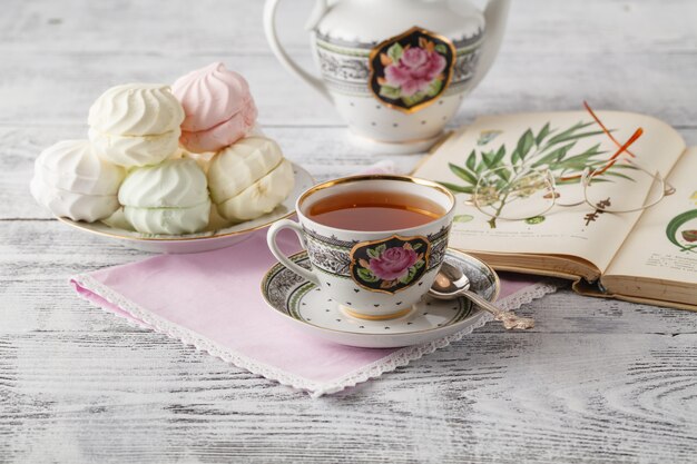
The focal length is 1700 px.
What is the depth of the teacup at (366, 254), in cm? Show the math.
Edges: (266, 242), (449, 242)
True size parallel to the image plane ~ 10.8 cm
Apparent size = 449 - 266 = 183 px
Depth = focal length * true size / apparent size = 1700 * 10.8 / 183 = 100.3 cm
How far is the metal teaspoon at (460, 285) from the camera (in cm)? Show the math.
Edges: (435, 279), (534, 322)
True size parallel to the image plane ~ 6.5 cm
Apparent size = sqrt((534 - 435)**2 + (322 - 279)**2) = 108 px
Depth = focal length * true size / apparent size = 1700 * 6.5 / 108 = 102.3 cm
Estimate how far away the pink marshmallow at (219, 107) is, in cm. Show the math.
Edges: (198, 68), (226, 146)
True size parallel to the image plane ~ 5.4 cm
Apparent size = sqrt((226 - 198)**2 + (146 - 68)**2) = 83 px
Depth = focal length * true size / apparent size = 1700 * 5.4 / 83 = 110.6 cm
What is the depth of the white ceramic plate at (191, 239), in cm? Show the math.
Edges: (75, 228), (309, 173)
True size parallel to the image plane ~ 15.7 cm
Apparent size = sqrt((309 - 75)**2 + (228 - 173)**2) = 240 px
Depth = focal length * true size / apparent size = 1700 * 15.7 / 240 = 111.2 cm
